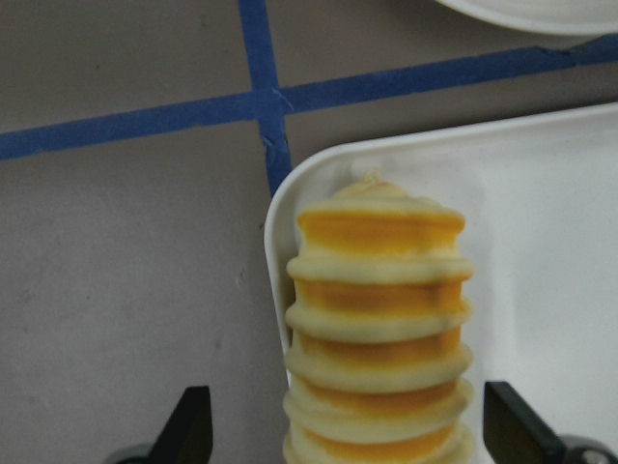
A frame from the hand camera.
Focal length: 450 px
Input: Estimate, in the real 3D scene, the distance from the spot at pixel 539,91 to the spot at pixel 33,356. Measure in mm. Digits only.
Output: 229
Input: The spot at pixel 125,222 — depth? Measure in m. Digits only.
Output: 0.177
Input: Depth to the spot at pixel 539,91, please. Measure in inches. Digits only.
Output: 6.6
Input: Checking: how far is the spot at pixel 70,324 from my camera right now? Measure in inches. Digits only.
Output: 7.2
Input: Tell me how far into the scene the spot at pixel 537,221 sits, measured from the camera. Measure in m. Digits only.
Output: 0.173
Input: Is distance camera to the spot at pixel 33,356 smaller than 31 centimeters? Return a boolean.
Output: true
